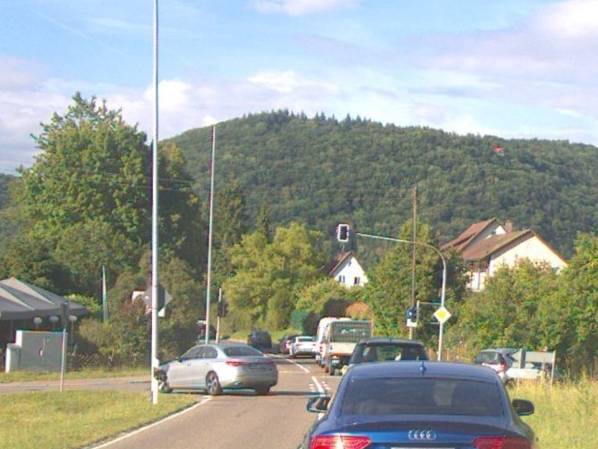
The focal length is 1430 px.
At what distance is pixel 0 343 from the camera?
222ft

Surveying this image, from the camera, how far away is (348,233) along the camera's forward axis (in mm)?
64770

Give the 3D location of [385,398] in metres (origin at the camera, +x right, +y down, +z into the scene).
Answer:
(0.59, 1.14, 9.82)

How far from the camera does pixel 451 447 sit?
968cm

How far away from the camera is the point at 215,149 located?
6179 cm

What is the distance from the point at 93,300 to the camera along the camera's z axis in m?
77.2

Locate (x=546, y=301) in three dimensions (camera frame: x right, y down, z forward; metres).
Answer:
(10.78, 3.18, 62.10)

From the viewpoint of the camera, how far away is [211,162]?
2427 inches

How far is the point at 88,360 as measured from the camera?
58.6 metres

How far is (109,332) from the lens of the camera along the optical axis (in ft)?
210

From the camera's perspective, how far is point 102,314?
76.4 m
